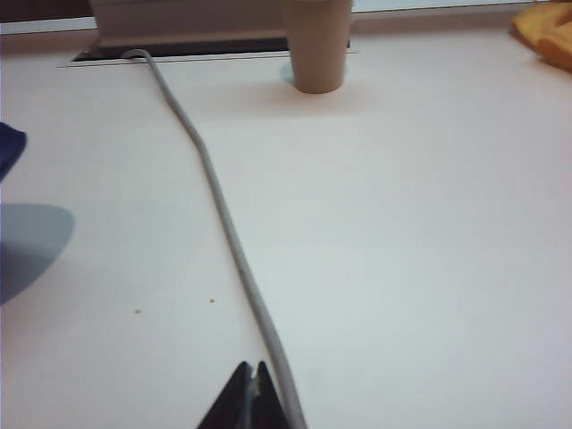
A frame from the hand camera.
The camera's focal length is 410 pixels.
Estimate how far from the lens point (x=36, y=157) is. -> The camera is 37 centimeters from point (x=36, y=157).
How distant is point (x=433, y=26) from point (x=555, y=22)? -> Approximately 14 centimeters.
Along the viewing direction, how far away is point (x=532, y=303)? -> Its depth is about 21 centimeters.
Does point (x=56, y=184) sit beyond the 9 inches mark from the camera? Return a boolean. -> True
